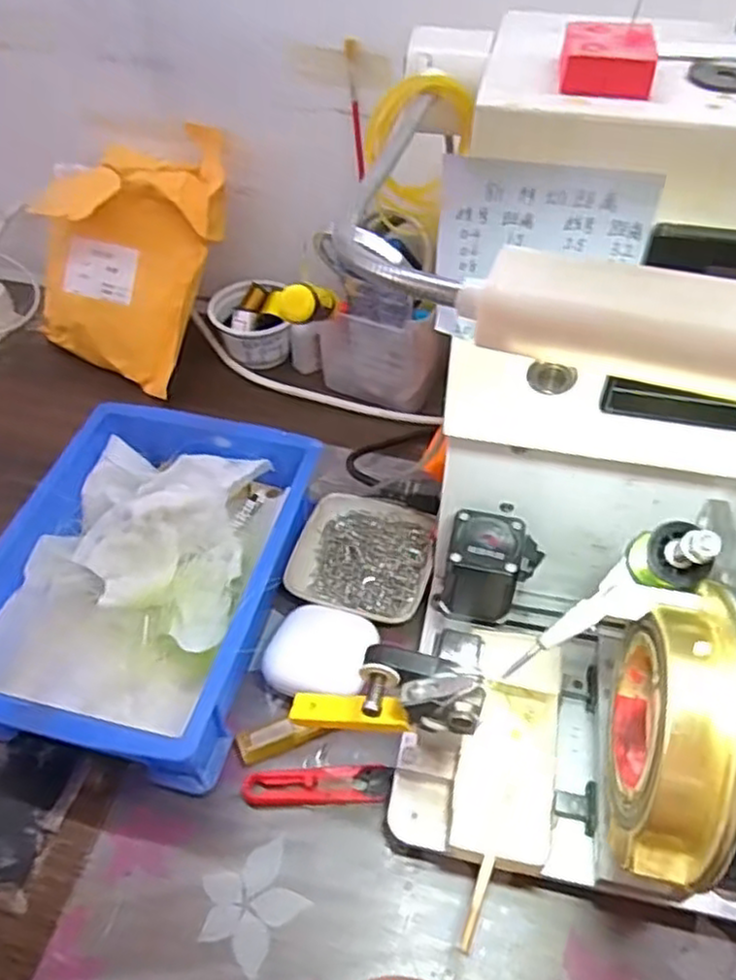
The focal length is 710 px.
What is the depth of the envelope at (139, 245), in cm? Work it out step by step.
Endpoints: (144, 153), (144, 393)
Real span ≈ 21.1 cm
Span in pixels = 393 - 153 = 240 px
Distance = focal length · real span / span in pixels = 710 · 21.1 / 240 = 62.4 cm
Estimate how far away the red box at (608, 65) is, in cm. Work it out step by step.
Endpoints: (559, 62), (657, 61)
Real span ≈ 3.3 cm
Span in pixels = √((657 - 559)² + (62 - 61)²) = 98 px
Distance = focal length · real span / span in pixels = 710 · 3.3 / 98 = 23.9 cm
